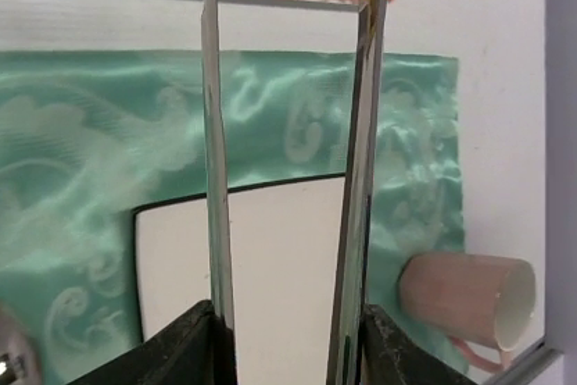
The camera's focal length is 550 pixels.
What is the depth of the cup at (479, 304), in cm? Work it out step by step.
True span ≈ 12.4 cm
Endpoints: (404, 268), (525, 326)
Span in the image = √((525 − 404)² + (326 − 268)²) = 134 px
Depth = focal length × true span / span in the image = 550 × 12.4 / 134 = 50.9 cm
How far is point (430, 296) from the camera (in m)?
0.51
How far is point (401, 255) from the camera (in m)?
0.53
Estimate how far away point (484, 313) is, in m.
0.47
